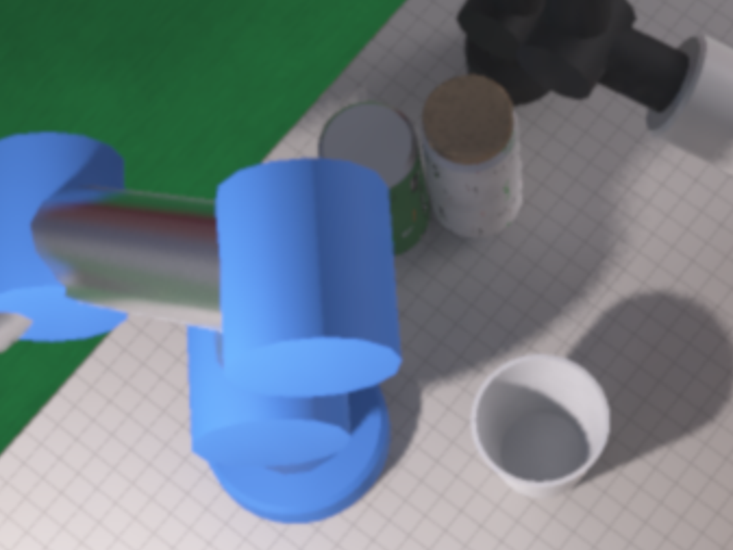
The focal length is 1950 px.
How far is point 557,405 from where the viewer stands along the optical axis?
130.8 centimetres

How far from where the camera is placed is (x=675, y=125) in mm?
1205

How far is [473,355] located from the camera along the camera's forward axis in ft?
4.419

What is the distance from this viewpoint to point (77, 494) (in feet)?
4.390

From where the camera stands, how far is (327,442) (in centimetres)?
118.0

